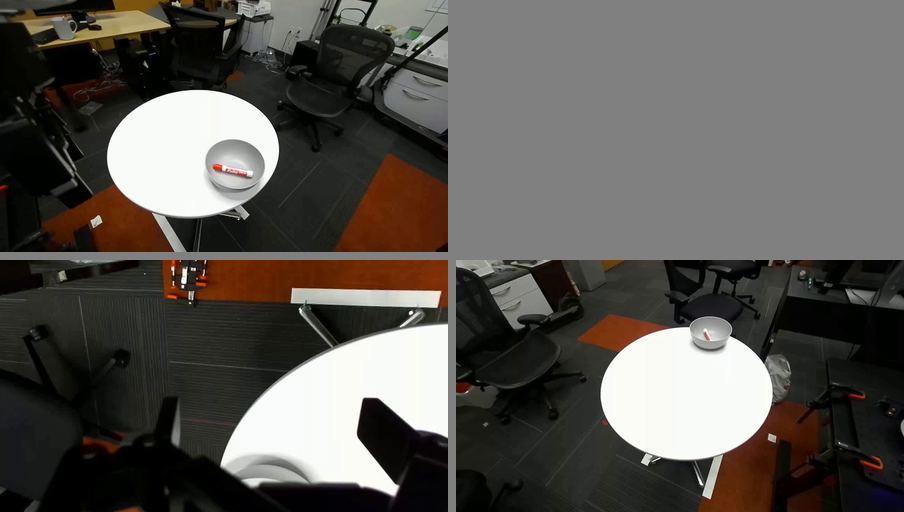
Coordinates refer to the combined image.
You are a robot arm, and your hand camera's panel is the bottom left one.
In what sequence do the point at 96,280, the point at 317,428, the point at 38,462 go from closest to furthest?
1. the point at 317,428
2. the point at 38,462
3. the point at 96,280

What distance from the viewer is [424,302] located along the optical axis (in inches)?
43.31

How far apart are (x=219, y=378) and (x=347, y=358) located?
877 millimetres

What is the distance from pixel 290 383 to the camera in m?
0.45

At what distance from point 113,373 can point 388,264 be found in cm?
107.1

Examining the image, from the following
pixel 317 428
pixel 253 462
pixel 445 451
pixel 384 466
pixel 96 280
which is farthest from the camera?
pixel 96 280

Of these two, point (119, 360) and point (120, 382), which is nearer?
point (119, 360)

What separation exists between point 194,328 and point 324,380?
84.3cm

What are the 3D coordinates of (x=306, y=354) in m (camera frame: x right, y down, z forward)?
(0.291, -0.111, 1.196)

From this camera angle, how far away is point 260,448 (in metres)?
0.50

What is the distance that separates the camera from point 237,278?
3.818ft

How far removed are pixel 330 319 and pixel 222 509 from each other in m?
1.18

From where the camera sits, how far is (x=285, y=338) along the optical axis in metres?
1.19

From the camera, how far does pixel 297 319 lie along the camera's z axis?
1.16 meters

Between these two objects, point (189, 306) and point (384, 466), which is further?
point (189, 306)

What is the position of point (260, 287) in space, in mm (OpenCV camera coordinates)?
(128, -345, 1167)

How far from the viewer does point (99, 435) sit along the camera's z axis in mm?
1350

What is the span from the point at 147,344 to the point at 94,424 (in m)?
0.40

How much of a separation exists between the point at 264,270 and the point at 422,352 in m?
0.82

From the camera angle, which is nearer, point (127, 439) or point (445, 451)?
point (445, 451)

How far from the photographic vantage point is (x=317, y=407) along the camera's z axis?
460mm

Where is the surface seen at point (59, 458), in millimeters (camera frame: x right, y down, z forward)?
(-498, 219, 992)

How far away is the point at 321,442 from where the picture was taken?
0.48 meters
